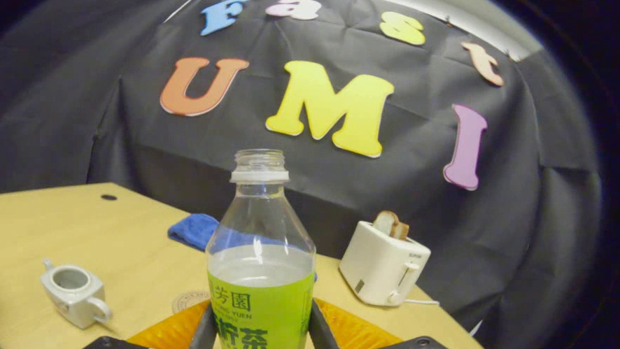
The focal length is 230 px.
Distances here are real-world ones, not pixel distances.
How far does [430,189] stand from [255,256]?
71.7 cm

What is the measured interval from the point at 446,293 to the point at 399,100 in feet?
2.548

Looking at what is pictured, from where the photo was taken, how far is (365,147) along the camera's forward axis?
70.6cm

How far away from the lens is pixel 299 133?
72.9cm

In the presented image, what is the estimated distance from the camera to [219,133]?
75.0 centimetres

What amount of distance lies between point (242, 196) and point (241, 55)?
90.9cm

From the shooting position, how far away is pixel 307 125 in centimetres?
73.0

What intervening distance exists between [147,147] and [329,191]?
720 mm

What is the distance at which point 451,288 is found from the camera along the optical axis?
63.9 centimetres

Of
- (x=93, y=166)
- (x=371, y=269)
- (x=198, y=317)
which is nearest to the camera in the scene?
(x=198, y=317)

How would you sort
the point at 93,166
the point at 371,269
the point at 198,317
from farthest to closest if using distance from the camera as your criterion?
the point at 93,166
the point at 371,269
the point at 198,317

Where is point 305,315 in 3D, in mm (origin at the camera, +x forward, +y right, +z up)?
(106, 1, -86)

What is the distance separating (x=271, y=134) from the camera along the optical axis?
0.735 metres

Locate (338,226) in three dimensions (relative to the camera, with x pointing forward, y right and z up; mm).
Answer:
(687, 90, -173)

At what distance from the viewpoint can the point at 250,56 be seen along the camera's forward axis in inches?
31.10

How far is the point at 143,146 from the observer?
0.751 meters

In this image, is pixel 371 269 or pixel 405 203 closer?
pixel 371 269

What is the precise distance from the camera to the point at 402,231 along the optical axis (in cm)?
47.8

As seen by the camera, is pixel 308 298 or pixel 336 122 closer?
pixel 308 298

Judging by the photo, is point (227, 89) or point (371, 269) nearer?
point (371, 269)

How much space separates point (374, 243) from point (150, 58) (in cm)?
125.5

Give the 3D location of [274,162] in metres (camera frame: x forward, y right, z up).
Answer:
(0.121, -0.018, 0.008)

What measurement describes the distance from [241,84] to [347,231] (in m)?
0.675
